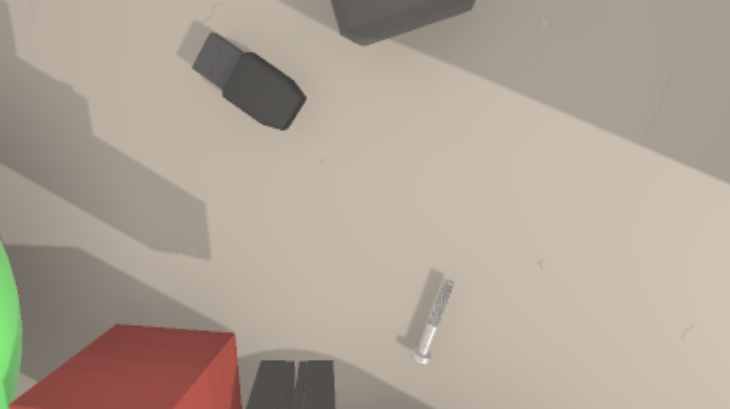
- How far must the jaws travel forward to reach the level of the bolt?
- 1.2 inches.
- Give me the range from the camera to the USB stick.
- 5.3 inches.
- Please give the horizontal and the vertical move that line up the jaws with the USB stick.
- Left: 0.6 inches, up: 2.8 inches.
